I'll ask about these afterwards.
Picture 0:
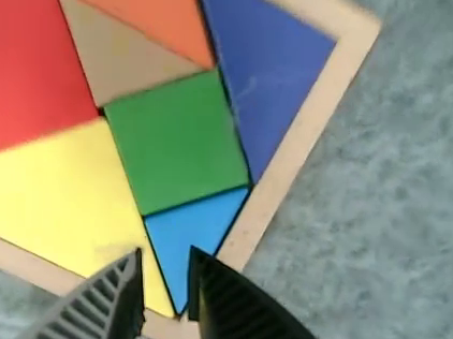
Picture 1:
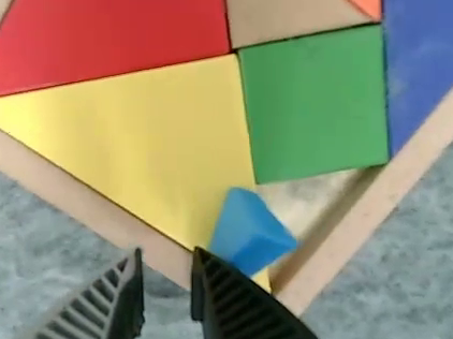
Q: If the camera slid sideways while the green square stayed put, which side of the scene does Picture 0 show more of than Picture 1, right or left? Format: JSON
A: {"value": "right"}
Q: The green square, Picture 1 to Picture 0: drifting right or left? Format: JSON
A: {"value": "left"}
